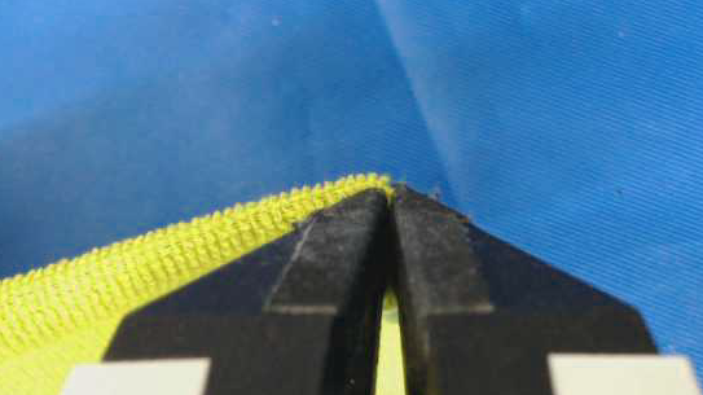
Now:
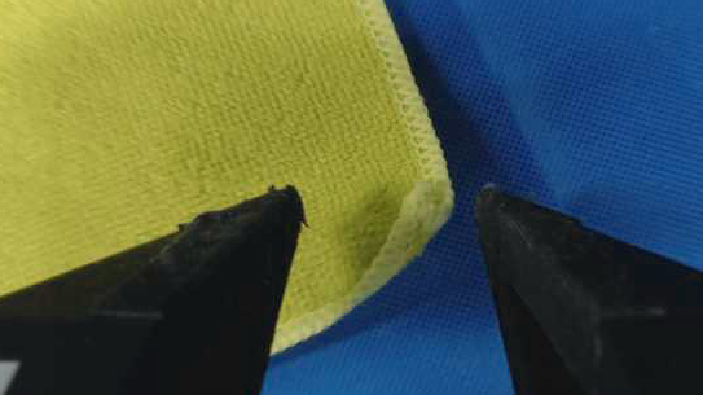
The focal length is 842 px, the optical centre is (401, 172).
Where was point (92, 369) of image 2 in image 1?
on the gripper
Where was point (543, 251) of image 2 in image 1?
on the gripper
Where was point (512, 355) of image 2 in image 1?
on the gripper
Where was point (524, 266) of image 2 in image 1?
on the gripper
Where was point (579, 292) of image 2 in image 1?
on the gripper
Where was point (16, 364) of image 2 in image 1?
on the gripper
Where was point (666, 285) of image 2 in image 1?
on the gripper
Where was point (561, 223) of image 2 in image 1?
on the gripper
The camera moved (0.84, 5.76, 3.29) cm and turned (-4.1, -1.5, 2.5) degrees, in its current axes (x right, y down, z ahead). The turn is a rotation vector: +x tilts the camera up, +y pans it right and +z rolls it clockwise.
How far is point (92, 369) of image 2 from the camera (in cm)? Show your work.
Same point in image 1: it moves with the camera, so can't triangulate
Depth ≈ 7.8 cm
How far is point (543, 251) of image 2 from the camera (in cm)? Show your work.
Same point in image 1: it moves with the camera, so can't triangulate
Depth ≈ 10.9 cm
